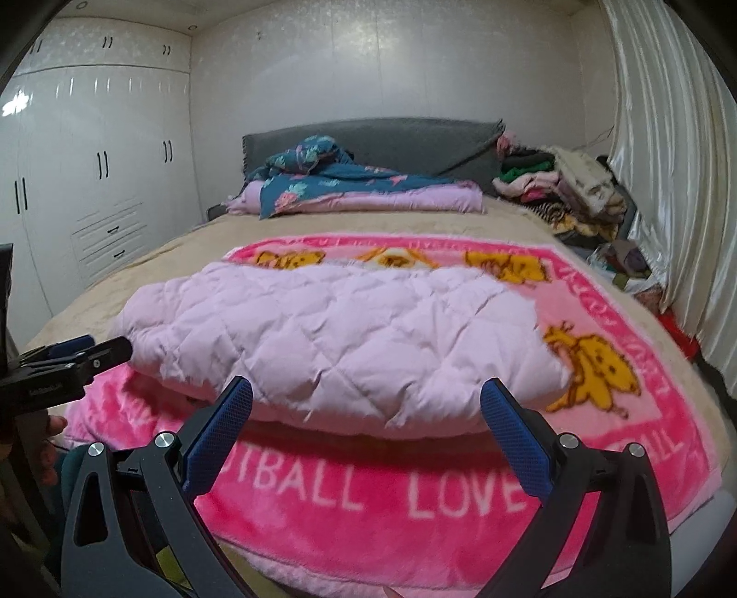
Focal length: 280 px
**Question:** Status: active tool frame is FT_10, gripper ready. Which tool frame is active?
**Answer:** FT_10

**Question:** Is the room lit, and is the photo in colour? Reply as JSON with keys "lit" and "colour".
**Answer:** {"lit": true, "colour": true}

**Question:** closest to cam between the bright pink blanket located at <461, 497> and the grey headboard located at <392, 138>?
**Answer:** the bright pink blanket

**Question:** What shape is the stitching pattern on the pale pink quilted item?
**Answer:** Diamond-shaped

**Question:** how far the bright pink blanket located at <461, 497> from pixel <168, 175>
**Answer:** about 3075 mm

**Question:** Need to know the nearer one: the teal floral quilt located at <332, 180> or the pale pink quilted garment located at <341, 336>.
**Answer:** the pale pink quilted garment

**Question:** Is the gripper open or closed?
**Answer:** Open

